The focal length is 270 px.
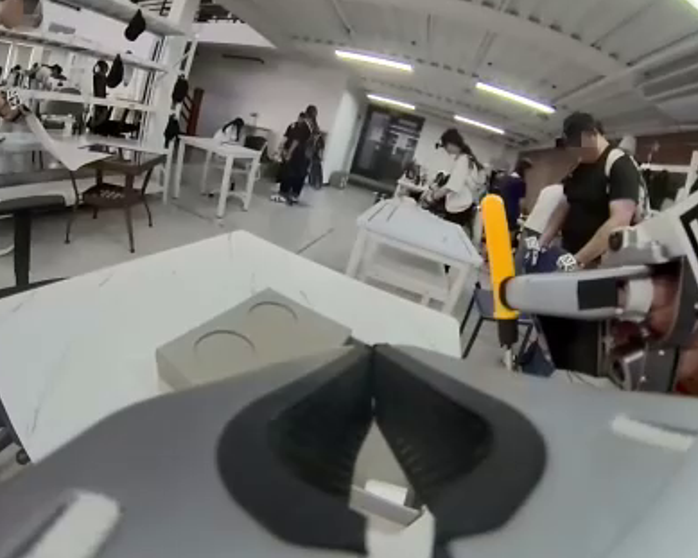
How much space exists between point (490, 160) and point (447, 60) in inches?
80.87

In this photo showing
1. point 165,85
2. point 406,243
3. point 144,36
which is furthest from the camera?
point 144,36

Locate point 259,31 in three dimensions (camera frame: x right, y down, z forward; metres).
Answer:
(-1.554, -3.925, 3.131)

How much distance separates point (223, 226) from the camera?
8.410 ft

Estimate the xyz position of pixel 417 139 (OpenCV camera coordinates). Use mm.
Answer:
(1254, -2523, 4381)

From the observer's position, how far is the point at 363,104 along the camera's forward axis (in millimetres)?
4328

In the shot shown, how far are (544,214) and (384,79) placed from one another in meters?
3.650

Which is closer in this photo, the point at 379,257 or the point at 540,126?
the point at 379,257

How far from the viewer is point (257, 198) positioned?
3766mm

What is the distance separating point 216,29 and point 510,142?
251.82 inches

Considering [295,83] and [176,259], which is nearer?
[176,259]

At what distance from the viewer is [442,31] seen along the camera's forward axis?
2407mm

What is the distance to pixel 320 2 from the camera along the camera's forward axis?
235.6cm

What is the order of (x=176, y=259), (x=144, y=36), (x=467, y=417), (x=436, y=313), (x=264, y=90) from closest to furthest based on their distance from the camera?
(x=467, y=417), (x=176, y=259), (x=436, y=313), (x=144, y=36), (x=264, y=90)

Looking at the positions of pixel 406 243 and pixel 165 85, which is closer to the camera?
pixel 406 243

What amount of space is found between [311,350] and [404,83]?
5248 millimetres

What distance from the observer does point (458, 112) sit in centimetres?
403.6

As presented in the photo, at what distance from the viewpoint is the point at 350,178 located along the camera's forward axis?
4.854 m

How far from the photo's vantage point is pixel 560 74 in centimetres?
231.5

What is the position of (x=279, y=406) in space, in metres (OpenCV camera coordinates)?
(-0.019, 0.035, 0.072)

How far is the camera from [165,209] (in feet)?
8.131

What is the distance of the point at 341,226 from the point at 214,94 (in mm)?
4171

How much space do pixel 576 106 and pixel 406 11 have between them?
122.55 inches
